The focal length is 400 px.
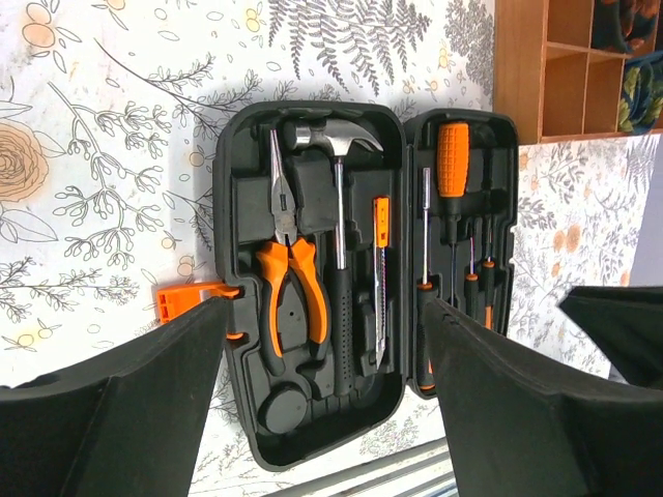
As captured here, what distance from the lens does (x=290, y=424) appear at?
0.975ft

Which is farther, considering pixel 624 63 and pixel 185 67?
pixel 624 63

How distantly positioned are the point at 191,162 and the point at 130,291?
0.09 metres

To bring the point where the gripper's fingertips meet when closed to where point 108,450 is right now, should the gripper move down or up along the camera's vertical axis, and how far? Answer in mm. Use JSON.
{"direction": "down", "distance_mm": 17}

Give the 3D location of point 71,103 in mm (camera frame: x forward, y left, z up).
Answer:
(207, 136, 78)

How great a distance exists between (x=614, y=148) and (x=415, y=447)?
509 mm

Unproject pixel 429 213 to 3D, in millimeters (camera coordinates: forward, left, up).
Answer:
(347, -82, 35)

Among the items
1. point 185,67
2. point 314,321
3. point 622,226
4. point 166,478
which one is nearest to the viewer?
point 166,478

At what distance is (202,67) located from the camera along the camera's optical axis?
0.24 m

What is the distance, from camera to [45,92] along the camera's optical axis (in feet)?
0.66

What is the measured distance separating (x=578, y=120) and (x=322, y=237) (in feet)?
1.05

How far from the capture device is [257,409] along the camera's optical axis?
26.9 cm

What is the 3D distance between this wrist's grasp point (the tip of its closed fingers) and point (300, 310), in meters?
0.14

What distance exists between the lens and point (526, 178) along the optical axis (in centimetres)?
46.0

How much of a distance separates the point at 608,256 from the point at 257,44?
24.60 inches

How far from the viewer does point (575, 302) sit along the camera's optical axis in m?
0.30

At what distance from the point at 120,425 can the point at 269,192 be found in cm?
19.3

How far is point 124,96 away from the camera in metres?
0.22

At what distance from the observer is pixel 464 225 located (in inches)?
14.93

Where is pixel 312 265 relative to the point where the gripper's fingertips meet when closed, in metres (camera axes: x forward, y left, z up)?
(0.129, 0.011, 0.011)

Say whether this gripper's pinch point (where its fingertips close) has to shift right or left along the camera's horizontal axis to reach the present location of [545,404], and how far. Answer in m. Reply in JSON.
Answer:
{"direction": "right", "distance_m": 0.038}

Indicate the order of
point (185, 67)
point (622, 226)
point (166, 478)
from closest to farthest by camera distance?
point (166, 478), point (185, 67), point (622, 226)

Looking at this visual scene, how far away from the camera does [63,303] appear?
0.22 meters

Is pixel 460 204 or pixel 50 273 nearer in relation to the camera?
pixel 50 273

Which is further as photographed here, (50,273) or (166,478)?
(50,273)

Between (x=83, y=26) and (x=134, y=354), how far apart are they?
19.8 centimetres

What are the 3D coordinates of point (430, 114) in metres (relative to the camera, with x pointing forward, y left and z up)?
(0.308, -0.074, 0.107)
